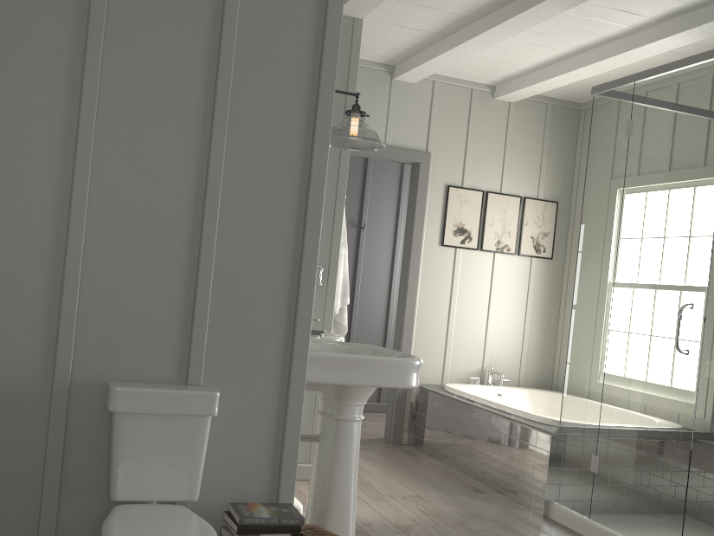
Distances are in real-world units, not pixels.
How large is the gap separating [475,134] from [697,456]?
320 centimetres

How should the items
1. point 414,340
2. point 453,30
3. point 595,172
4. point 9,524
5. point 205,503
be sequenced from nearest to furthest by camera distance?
point 9,524
point 205,503
point 595,172
point 453,30
point 414,340

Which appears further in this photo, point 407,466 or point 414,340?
point 414,340

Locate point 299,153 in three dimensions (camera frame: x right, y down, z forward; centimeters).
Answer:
(-19, -37, 250)

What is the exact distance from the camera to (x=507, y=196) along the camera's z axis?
6053mm

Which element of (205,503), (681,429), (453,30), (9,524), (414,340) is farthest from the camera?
(414,340)

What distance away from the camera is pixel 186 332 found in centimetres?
237

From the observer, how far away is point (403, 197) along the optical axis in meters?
7.17

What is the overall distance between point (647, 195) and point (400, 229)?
346cm

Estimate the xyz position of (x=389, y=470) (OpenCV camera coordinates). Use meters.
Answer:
(0.21, 1.29, 4.87)

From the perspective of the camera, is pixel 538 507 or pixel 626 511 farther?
pixel 538 507

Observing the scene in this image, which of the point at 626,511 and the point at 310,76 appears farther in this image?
the point at 626,511

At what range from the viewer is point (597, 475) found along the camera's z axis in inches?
155

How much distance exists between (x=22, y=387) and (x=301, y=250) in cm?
96

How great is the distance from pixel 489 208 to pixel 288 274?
12.3ft

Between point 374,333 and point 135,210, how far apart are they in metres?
4.92

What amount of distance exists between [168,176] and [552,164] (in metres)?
4.46

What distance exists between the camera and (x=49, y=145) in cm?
221

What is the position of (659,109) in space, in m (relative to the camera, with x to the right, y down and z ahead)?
(1.46, -0.76, 3.83)

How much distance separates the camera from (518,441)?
177 inches

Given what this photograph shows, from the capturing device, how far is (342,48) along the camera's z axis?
4.44 metres

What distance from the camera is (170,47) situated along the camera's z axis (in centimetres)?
234

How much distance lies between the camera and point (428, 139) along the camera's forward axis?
19.0 feet
